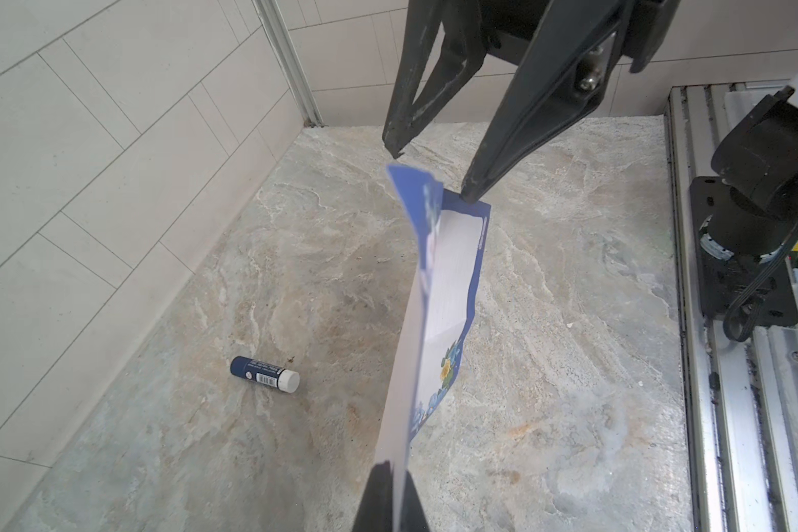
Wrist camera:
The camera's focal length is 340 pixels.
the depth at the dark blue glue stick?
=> around 43.8 centimetres
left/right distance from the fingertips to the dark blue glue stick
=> 14.6 centimetres left
